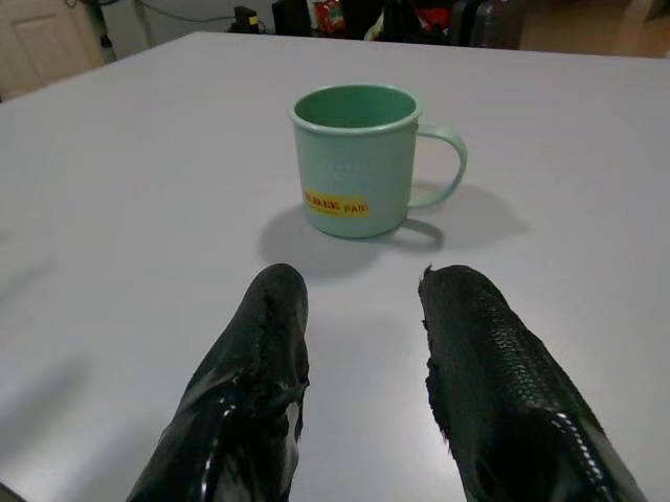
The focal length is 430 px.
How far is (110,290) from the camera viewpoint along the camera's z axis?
258 millimetres

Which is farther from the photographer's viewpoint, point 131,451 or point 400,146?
point 400,146

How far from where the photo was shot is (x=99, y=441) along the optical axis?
18.7 centimetres

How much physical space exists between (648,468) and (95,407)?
235 millimetres

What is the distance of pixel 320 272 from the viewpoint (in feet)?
0.847

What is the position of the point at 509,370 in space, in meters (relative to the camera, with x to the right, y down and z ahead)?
(0.026, 0.018, 0.062)

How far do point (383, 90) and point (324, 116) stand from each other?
0.043 m

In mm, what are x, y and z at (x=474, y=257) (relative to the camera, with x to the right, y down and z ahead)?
(86, 6, 260)

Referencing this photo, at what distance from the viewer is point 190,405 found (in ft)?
0.212

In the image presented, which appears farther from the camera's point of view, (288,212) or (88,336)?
(288,212)

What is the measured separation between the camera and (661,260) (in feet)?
0.809

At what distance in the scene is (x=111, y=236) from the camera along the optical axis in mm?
301

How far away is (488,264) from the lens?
25.5cm

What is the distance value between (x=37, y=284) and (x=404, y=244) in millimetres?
236

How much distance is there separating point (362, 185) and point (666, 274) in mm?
178

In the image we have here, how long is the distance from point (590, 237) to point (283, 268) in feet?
0.794

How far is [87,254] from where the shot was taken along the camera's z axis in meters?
0.288

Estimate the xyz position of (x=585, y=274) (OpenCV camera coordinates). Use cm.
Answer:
(14.4, 1.5, 24.2)

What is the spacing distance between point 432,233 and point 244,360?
22.9 centimetres

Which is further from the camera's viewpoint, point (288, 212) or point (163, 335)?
point (288, 212)

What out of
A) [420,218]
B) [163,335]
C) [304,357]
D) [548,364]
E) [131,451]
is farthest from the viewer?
[420,218]

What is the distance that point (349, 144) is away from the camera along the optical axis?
22.7cm

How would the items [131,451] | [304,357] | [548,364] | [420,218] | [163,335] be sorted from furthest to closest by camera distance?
1. [420,218]
2. [163,335]
3. [131,451]
4. [304,357]
5. [548,364]
